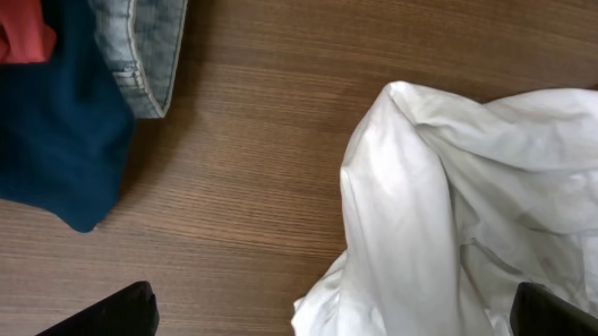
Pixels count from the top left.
Q1. The navy garment at [53, 113], left of the hand or right of it?
A1. left

Q2. From this vantage point, how far off is the navy garment at [53, 113]? Use mm. Number only.
A2. 195

Q3. Would the gripper still be short of the red garment at [15, 39] after advancing 200 mm in the direction it points?
A3. no

Q4. What's the vertical misalignment between the gripper heading and the navy garment at [53, 113], seen in the wrist cam? Use mm. Number only. Count down as positive.
A4. -14

Q5. does the gripper need to shift left to line up with the red garment at [15, 39]
A5. yes

